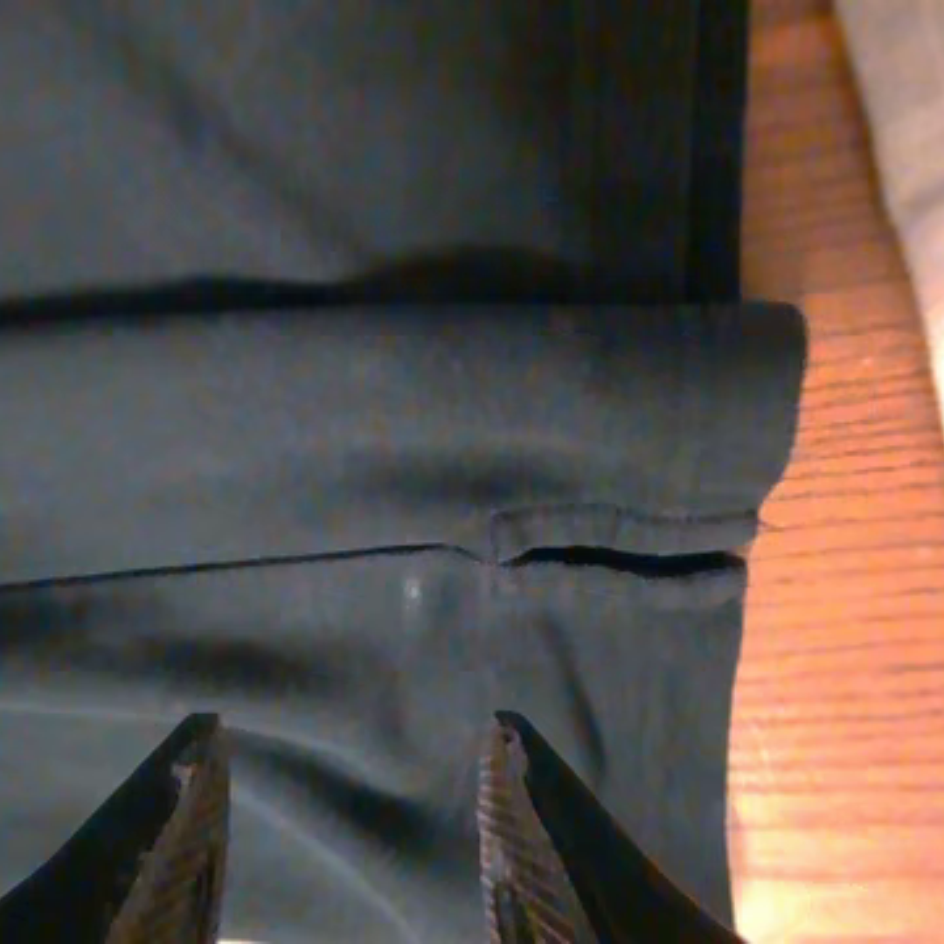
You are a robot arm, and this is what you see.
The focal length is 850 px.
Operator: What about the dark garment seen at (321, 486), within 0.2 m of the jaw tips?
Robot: Yes
